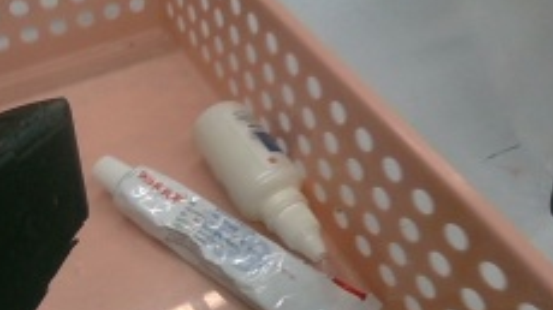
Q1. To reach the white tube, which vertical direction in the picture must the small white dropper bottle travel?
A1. down

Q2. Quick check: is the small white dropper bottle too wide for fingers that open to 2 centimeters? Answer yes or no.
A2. yes

